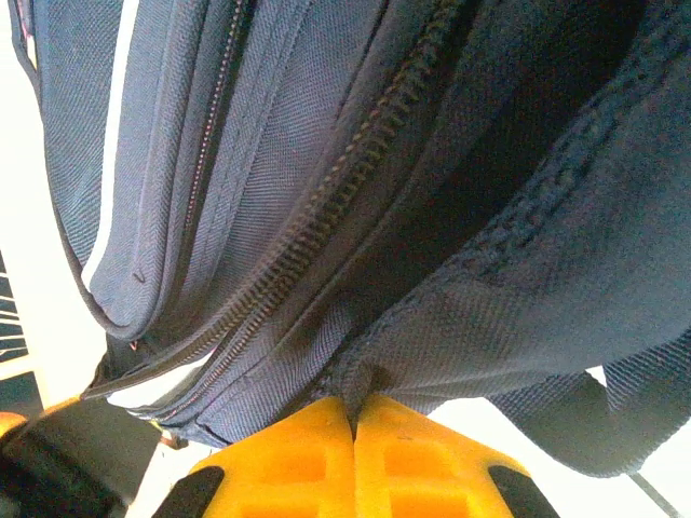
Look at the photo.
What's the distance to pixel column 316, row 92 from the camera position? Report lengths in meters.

roughly 0.088 meters

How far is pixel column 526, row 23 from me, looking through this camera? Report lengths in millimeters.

roughly 68 millimeters

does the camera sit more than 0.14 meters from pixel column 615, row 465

no

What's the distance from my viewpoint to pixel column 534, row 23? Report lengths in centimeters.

roughly 6.8 centimeters

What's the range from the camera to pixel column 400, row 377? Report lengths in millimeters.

roughly 88 millimeters

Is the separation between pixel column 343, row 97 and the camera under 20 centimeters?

yes

